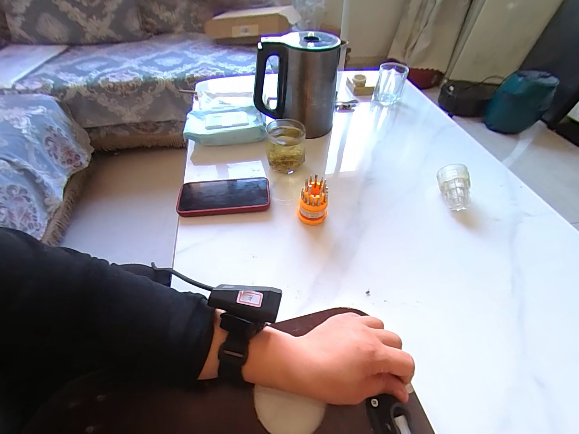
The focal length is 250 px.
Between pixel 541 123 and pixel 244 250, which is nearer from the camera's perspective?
pixel 244 250

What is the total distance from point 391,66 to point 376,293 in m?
0.699

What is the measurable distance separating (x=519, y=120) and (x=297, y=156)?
180.3 centimetres

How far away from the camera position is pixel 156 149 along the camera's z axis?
1273 millimetres

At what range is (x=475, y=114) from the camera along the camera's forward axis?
159.9cm

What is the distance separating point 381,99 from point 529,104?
4.585ft

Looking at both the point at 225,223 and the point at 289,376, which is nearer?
the point at 289,376

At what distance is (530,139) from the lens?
1694 millimetres

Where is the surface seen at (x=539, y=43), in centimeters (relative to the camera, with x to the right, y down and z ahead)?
(175.5, -121.5, 174.8)

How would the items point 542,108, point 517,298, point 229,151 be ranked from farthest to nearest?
point 542,108
point 229,151
point 517,298

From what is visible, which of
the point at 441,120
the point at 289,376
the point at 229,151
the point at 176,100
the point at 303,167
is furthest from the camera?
the point at 176,100

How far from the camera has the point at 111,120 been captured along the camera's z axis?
108.4 centimetres

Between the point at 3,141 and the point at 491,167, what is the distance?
130.2 cm

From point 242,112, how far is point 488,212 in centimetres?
54.9

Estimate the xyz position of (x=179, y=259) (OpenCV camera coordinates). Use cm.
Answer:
(-17.0, 6.6, 38.5)

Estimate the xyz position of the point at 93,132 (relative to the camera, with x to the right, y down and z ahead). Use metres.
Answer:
(-0.926, -0.399, 1.180)

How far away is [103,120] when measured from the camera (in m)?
1.073

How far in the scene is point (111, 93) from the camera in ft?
3.335

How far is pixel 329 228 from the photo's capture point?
42.7 centimetres

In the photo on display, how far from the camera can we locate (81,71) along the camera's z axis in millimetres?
1110

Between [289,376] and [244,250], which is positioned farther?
[244,250]

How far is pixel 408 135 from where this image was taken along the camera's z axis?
59.0cm

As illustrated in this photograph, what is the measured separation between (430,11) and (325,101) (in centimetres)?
197.8
